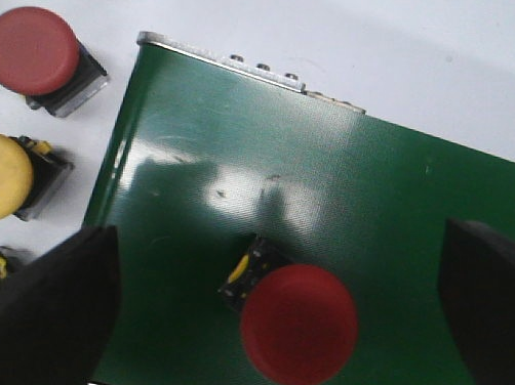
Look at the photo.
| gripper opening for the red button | 3.9 cm |
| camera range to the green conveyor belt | 24.4 cm |
